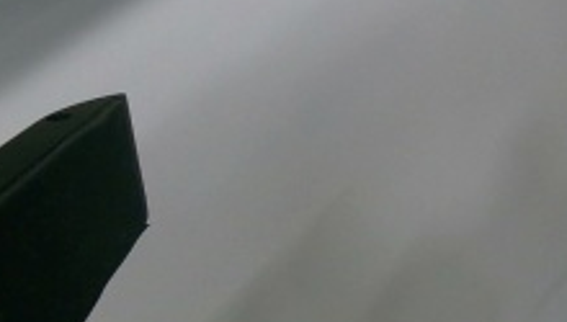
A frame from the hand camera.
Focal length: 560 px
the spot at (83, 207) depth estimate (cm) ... 8.3
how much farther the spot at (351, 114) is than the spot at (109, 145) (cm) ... 6.4
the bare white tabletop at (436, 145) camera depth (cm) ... 14.4
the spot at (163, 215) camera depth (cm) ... 14.8
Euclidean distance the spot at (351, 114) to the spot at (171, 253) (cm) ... 5.9
